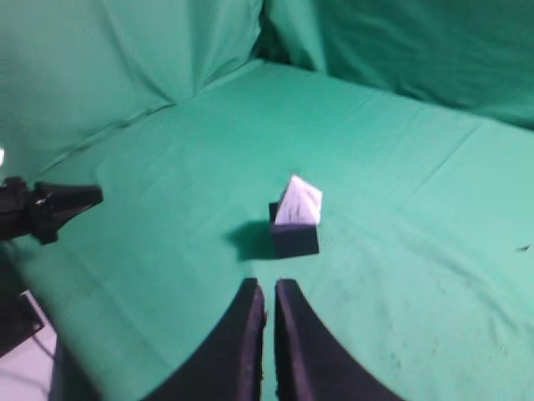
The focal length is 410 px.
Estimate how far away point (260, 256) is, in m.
0.574
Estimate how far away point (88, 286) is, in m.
0.583
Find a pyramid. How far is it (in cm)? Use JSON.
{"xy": [300, 205], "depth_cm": 53.0}
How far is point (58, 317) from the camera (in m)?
0.551
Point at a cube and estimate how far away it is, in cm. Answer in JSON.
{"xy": [294, 239], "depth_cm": 54.2}
